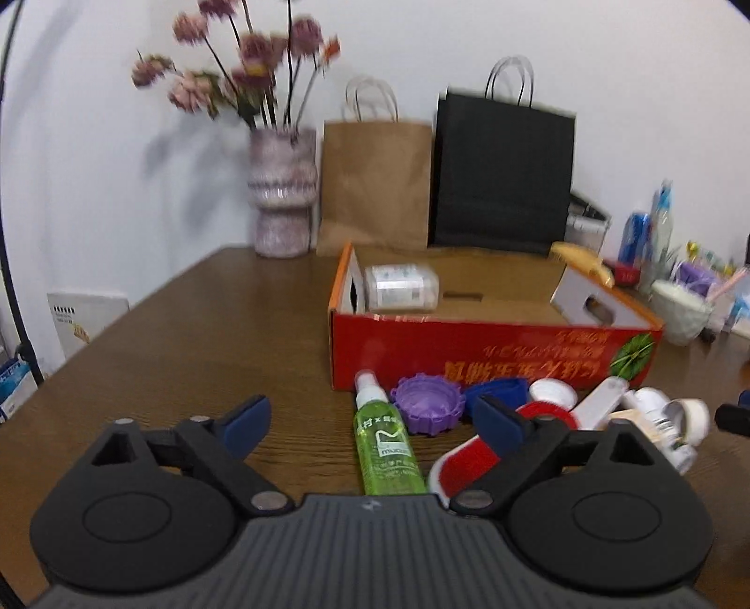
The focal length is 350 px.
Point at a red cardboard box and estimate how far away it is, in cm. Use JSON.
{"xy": [467, 343], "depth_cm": 26.2}
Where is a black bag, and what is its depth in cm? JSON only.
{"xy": [504, 159], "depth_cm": 54.3}
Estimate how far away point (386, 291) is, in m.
0.408
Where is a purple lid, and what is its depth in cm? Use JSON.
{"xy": [428, 402], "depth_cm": 24.4}
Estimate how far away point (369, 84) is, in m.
0.586
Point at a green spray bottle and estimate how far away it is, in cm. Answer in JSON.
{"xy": [389, 464], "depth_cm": 17.9}
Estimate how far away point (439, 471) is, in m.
0.179
